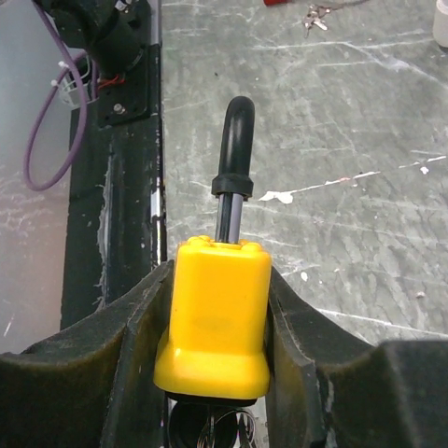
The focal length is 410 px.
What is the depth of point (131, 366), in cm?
8.3
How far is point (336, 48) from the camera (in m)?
0.44
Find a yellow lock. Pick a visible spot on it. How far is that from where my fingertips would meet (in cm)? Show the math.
Where the fingertips would meet: pixel (216, 273), depth ≈ 14.9 cm
Yellow lock: pixel (212, 366), depth ≈ 9.1 cm
Forward = object depth - fingertip depth = 9.1 - 14.9 = -5.8 cm
Right of the fingertips ≈ 0.1 cm
Down from the fingertips ≈ 1.4 cm
Straight-line distance = sqrt(forward^2 + right^2 + down^2) = sqrt((-5.8)^2 + 0.1^2 + 1.4^2) = 6.0 cm
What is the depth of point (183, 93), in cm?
48.8
